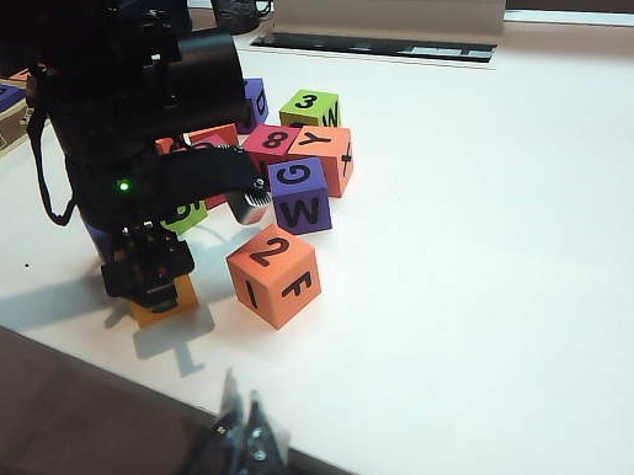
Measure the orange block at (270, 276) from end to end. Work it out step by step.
Actual size ≈ 7.4 cm
Endpoints: (242, 302), (308, 244)
Size in pixels = √((308 − 242)² + (302 − 244)²) = 88 px
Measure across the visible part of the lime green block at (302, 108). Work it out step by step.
Actual size ≈ 6.2 cm
Endpoints: (281, 108), (337, 108)
Size in pixels = 337 − 281 = 56 px
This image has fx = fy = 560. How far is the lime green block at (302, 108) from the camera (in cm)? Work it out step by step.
Depth = focal length × actual size / size in pixels = 560 × 6.2 / 56 = 62.0 cm
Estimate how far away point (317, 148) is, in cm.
54.4
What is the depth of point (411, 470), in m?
0.341
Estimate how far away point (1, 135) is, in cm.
71.4
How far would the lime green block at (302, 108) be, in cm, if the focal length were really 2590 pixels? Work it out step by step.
Depth = focal length × actual size / size in pixels = 2590 × 6.2 / 56 = 286.8 cm
